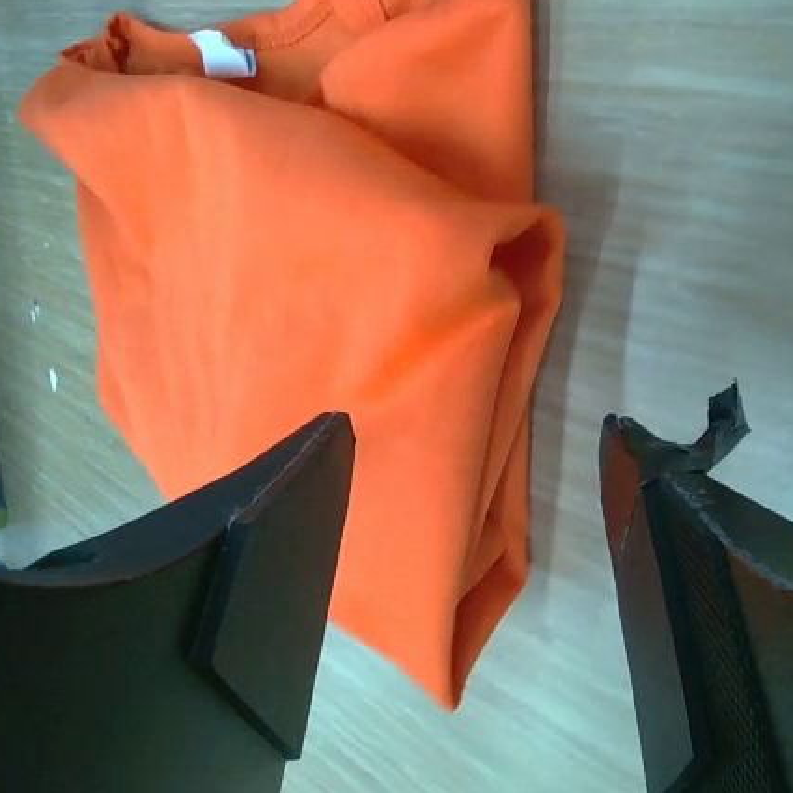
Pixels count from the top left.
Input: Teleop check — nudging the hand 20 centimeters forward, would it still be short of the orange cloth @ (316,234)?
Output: no
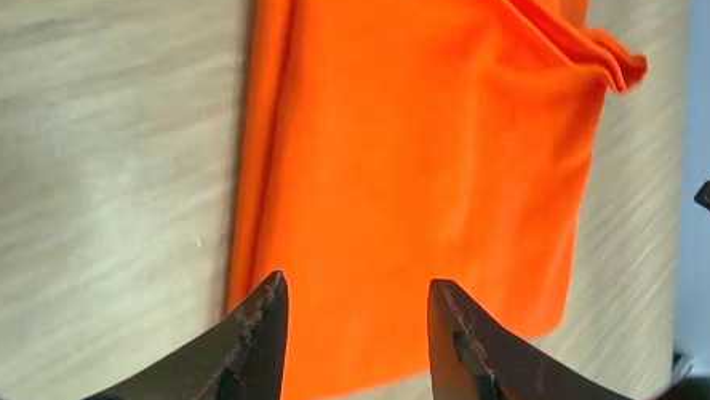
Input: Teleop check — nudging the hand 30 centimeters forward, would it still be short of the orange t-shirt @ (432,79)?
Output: no
